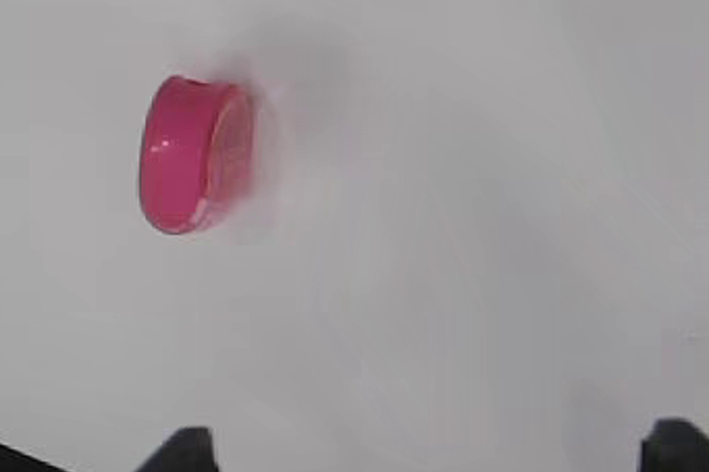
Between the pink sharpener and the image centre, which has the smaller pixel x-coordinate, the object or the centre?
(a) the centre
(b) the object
(b) the object
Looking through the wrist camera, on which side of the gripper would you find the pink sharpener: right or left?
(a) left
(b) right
(a) left
